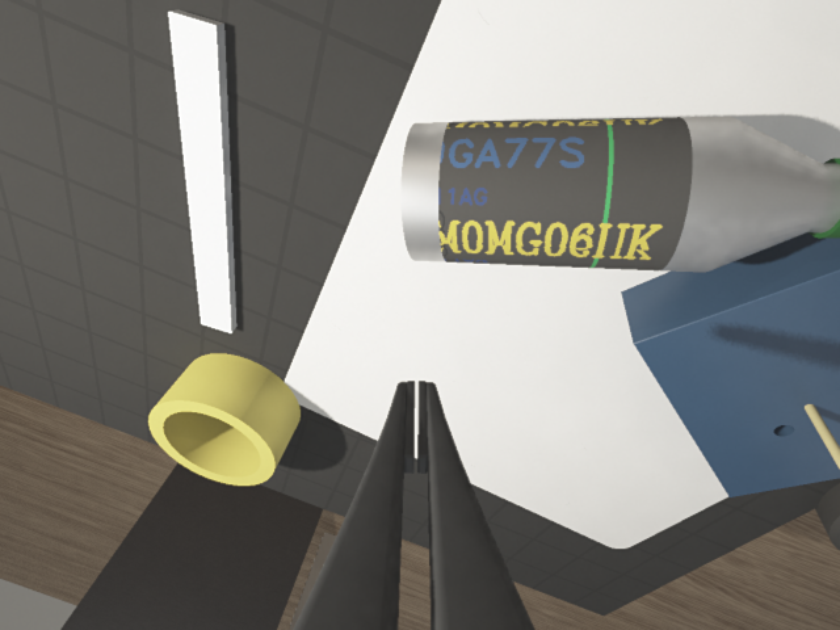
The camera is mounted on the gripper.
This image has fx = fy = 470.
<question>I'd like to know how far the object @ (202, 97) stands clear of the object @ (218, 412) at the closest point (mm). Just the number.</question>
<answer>30</answer>
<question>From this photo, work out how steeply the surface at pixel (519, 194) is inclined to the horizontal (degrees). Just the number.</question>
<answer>24</answer>
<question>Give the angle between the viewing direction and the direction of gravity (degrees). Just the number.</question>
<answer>39</answer>
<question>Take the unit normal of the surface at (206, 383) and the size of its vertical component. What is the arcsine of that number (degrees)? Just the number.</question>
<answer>0</answer>
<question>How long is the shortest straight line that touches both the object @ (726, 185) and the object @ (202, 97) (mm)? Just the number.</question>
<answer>100</answer>
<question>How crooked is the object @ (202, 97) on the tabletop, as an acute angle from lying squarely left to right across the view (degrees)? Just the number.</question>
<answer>77</answer>
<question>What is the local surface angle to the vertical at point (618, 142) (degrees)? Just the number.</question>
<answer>27</answer>
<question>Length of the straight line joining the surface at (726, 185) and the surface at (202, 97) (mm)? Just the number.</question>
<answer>231</answer>
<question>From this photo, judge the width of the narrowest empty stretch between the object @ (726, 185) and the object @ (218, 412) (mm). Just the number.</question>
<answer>182</answer>
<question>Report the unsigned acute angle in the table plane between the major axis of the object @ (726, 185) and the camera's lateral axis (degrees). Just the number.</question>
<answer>4</answer>
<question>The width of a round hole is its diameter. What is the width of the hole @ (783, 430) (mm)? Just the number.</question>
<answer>9</answer>
